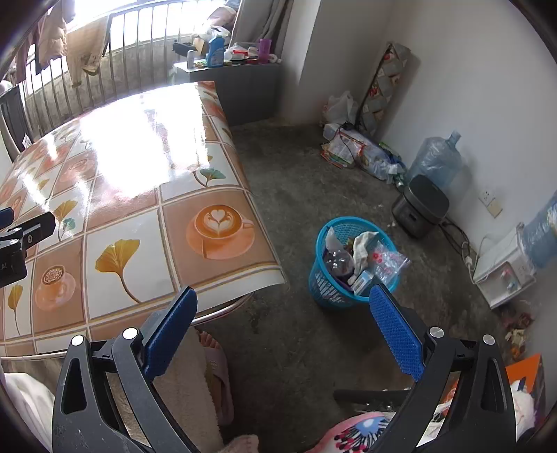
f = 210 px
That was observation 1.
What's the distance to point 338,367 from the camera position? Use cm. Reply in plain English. I'd estimate 52.5 cm.
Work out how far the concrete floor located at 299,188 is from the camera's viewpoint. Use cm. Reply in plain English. Roughly 92.5 cm from the viewpoint.
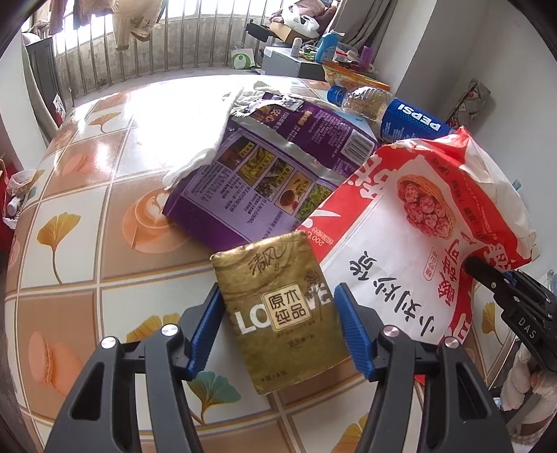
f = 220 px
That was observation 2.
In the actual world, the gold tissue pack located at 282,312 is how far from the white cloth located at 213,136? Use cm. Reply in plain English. That's roughly 11.7 cm.
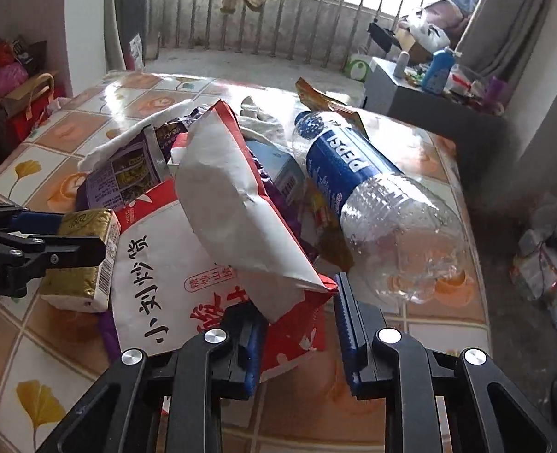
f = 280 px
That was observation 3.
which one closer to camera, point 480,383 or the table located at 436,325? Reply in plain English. I'd say point 480,383.
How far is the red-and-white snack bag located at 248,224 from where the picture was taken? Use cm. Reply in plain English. The depth is 9.7 cm.
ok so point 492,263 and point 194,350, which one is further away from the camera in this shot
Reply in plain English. That would be point 492,263.
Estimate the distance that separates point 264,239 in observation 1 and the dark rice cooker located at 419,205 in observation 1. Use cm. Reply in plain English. About 81.7 cm.
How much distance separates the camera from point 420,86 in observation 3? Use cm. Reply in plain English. The camera is 82.7 cm from point 420,86 in observation 3.
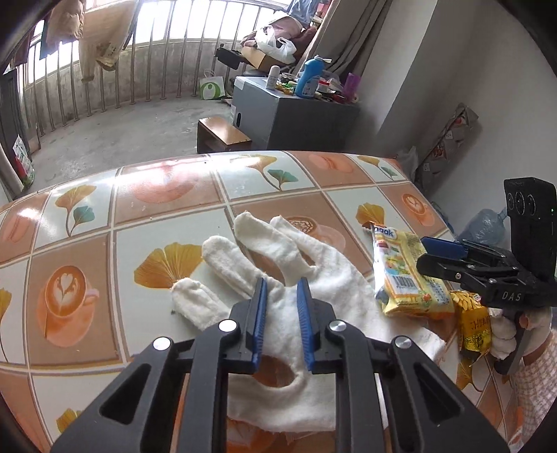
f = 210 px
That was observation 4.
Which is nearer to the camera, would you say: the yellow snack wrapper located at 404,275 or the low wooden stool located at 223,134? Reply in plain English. The yellow snack wrapper.
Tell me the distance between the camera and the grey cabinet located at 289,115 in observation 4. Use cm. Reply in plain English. I'd estimate 72.1 cm.
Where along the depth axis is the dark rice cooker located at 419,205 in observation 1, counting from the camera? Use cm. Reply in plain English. Looks like 76.3 cm.
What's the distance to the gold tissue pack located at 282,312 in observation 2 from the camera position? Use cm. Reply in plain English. The gold tissue pack located at 282,312 in observation 2 sits about 9.7 cm away.
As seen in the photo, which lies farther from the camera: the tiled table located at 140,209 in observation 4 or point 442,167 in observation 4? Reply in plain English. Point 442,167 in observation 4 is the more distant one.
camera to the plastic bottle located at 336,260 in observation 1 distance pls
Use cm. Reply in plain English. It's 49.0 cm away.
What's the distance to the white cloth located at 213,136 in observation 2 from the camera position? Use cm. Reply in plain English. 13.4 cm, roughly.
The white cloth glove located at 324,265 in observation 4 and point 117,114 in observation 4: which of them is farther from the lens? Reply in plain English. Point 117,114 in observation 4, by depth.
